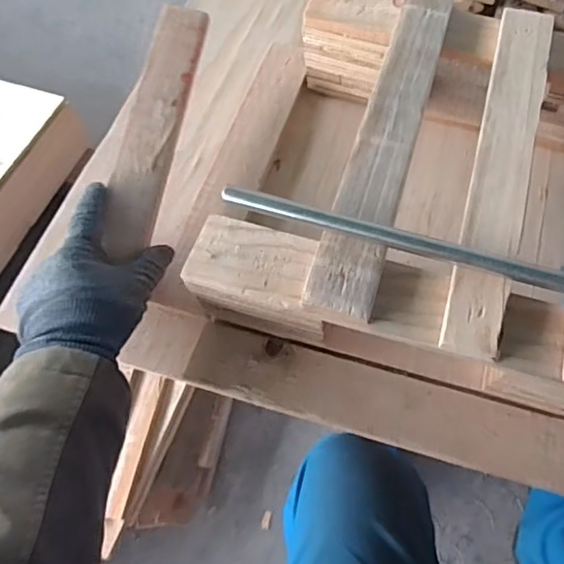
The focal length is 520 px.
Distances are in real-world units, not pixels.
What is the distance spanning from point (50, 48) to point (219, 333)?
1.249 meters

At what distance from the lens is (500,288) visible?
1.234ft

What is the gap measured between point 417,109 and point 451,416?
0.275 metres

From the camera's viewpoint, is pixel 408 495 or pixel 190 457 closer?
pixel 408 495

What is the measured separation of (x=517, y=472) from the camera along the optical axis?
1.469ft

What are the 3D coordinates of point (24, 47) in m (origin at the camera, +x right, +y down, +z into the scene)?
(-0.681, -0.638, 1.434)

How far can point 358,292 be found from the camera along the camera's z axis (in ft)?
1.280

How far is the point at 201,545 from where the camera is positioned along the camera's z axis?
105.3 cm

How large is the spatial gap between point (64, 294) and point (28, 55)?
122.4 centimetres

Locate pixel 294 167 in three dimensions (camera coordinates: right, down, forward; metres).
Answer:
(0.017, -0.133, 0.586)

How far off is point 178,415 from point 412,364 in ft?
2.017

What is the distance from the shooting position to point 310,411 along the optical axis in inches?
19.22

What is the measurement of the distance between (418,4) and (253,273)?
31.5 cm

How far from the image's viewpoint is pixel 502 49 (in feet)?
1.473

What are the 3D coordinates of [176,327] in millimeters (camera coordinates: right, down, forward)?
(-97, 39, 544)

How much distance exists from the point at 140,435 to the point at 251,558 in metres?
0.296

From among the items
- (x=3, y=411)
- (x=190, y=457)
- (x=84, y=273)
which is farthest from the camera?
(x=190, y=457)

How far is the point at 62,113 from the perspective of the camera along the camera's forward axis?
43.25 inches

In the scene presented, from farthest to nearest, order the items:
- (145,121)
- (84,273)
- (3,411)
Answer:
(145,121) → (84,273) → (3,411)

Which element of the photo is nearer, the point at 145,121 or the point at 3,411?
the point at 3,411

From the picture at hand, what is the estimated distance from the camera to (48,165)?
1.091 metres

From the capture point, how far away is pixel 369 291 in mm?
390
